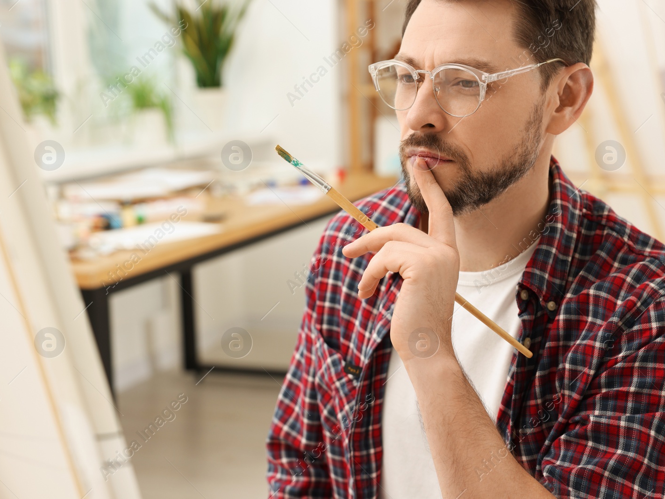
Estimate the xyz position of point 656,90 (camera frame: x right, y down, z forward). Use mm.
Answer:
(977, -478, 2103)

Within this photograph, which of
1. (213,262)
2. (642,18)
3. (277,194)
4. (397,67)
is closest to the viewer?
(397,67)

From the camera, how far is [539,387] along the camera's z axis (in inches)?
37.1

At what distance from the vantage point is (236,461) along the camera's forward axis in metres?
2.58

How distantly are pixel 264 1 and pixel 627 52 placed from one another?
2335mm

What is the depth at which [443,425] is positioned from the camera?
2.76 ft

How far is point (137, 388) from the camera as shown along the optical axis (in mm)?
3296

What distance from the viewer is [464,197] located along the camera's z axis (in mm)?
978

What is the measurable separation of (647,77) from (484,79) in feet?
4.70

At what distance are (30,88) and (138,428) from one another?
1.47 metres

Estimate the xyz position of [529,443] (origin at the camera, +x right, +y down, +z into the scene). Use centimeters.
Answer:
(27, 27, 96)

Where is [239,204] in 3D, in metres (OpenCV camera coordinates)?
(-0.38, -0.18, 2.85)

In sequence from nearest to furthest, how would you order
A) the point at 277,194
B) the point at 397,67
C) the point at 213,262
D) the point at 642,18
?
the point at 397,67 → the point at 642,18 → the point at 277,194 → the point at 213,262

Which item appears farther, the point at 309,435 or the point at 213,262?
the point at 213,262

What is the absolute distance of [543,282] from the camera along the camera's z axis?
97cm

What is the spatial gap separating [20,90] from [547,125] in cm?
246

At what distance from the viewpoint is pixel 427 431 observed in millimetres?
854

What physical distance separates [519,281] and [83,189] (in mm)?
2242

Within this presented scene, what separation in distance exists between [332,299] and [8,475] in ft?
1.92

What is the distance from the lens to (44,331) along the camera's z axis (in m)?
1.14

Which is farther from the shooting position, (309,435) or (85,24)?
(85,24)

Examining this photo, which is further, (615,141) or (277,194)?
(277,194)

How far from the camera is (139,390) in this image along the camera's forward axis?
129 inches
